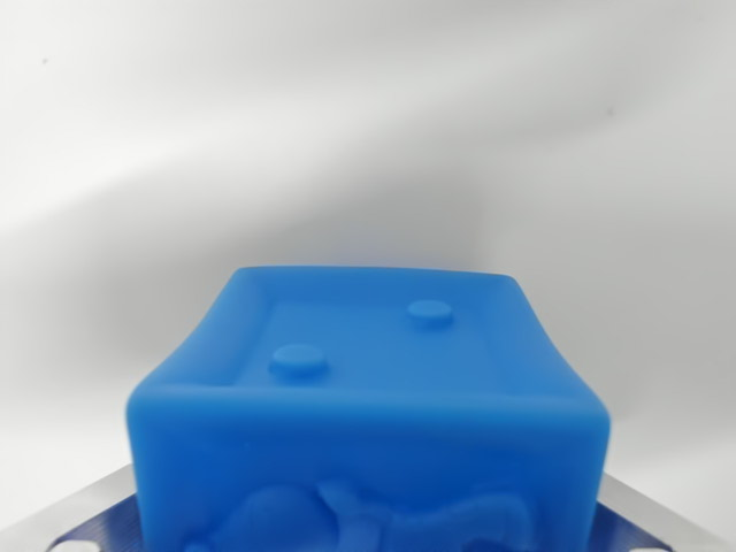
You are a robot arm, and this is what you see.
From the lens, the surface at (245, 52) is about 11.1 centimeters away.
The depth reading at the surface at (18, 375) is 13.3 centimeters.
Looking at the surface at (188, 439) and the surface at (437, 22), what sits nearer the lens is the surface at (188, 439).
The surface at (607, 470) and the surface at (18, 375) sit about 13.7 centimeters from each other.
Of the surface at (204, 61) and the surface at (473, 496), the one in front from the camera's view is the surface at (473, 496).
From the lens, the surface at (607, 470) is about 13.8 centimeters away.
